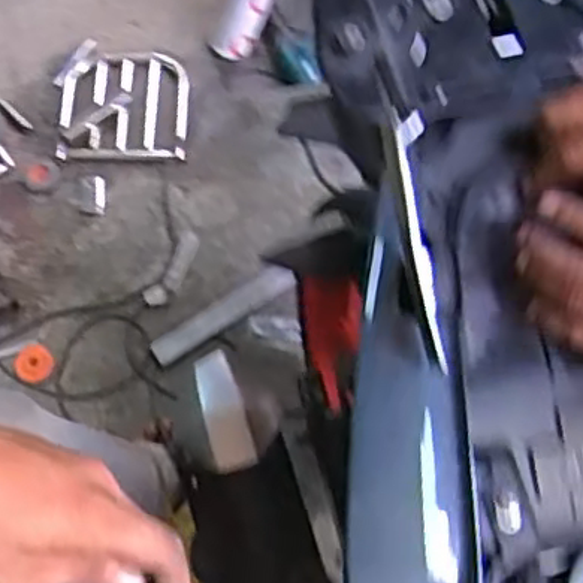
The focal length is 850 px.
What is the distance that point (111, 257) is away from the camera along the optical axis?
152.8cm

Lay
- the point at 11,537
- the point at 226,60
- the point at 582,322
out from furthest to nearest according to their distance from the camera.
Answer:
the point at 226,60, the point at 582,322, the point at 11,537

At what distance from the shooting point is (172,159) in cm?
160.4

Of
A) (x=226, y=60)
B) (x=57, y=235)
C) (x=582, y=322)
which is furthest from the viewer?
(x=226, y=60)

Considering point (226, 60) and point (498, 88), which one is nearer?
point (498, 88)

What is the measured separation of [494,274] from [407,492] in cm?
16.6

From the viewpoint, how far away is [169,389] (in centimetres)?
142.1

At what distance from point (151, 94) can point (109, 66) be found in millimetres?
102

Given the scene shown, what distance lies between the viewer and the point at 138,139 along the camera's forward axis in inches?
64.01

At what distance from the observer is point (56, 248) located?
151.8cm

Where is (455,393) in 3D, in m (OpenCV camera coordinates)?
(0.112, 0.070, 0.601)

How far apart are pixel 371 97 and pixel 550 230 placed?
142mm

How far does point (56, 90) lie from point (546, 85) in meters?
1.296

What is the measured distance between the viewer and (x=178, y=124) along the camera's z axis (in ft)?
5.390

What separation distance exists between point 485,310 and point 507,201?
0.251 ft

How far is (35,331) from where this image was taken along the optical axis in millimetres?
1466

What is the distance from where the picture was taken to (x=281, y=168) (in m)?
1.596

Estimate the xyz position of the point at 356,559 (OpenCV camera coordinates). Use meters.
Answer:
(0.046, 0.190, 0.621)

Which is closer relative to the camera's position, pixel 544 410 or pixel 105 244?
pixel 544 410

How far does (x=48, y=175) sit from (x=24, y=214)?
8.7 centimetres

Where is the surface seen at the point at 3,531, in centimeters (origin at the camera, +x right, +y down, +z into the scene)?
(-12.3, 10.3, 36.4)

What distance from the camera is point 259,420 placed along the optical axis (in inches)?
36.67

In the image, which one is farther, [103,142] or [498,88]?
[103,142]
